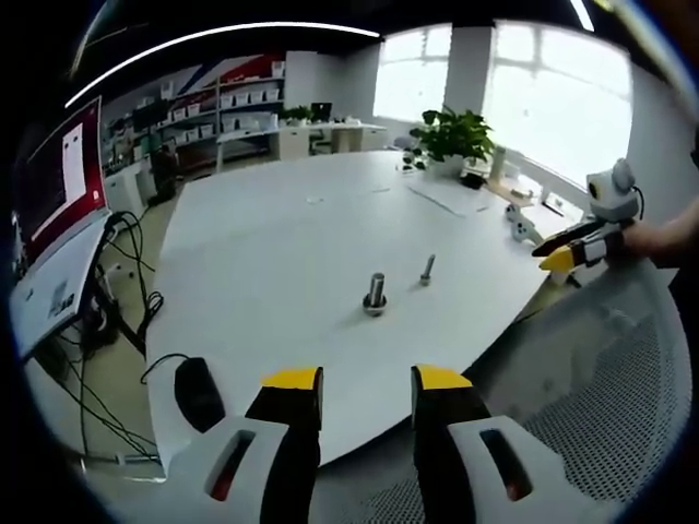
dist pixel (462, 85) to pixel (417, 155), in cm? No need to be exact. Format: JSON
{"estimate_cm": 269}

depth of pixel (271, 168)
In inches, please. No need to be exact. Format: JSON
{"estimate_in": 37}

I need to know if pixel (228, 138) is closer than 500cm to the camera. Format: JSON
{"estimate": true}

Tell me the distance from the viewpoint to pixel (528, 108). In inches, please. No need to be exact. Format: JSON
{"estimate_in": 68}

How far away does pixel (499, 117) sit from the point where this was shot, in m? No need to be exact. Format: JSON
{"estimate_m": 2.09}

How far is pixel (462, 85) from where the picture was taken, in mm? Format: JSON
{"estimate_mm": 2303}

